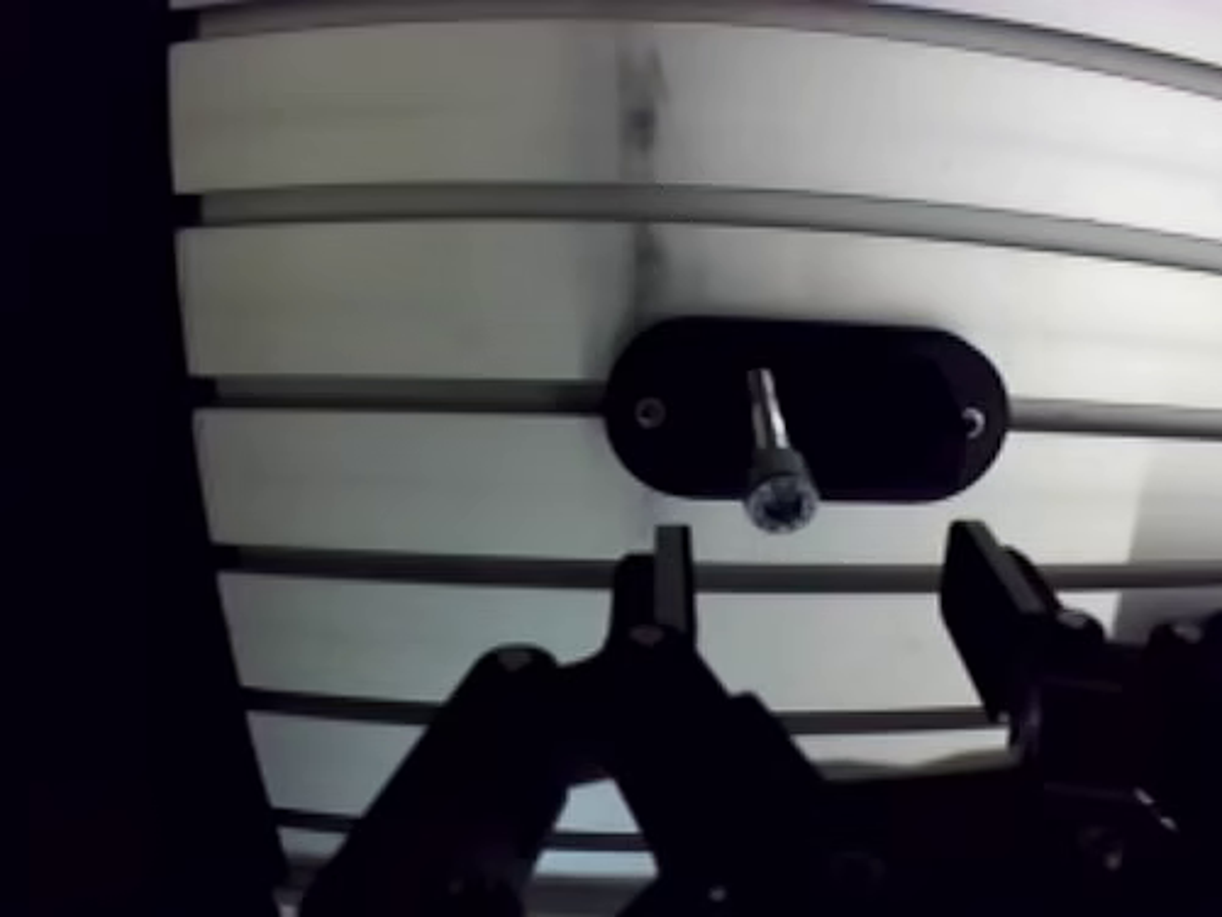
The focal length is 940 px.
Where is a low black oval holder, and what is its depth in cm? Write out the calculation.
Location: (889, 393)
Edge pixels: (603, 406), (1008, 414)
Span in the image = √((1008 − 603)² + (414 − 406)²) = 405 px
Actual span ≈ 10.4 cm
Depth = focal length × actual span ÷ span in the image = 940 × 10.4 ÷ 405 = 24.1 cm
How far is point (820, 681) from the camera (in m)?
0.268
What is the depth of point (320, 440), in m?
0.239
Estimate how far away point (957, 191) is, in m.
0.219
